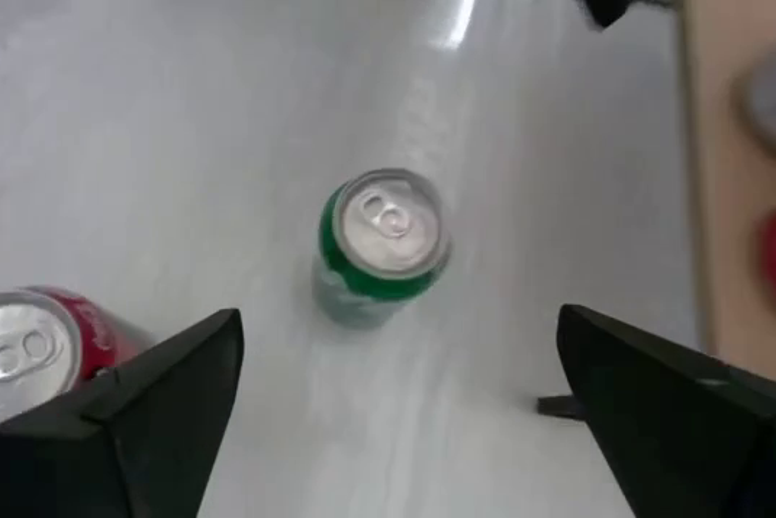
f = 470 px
Q1. If you covered the right half of this photo with your hand, would most of the red Coca-Cola can located at 31,341 still be visible?
A. no B. yes
A1. B

Q2. Splitting the image with a vertical line between the red Coca-Cola can located at 31,341 and the green Sprite can located at 385,244, is the red Coca-Cola can located at 31,341 in the left or right part?
A. right B. left
A2. B

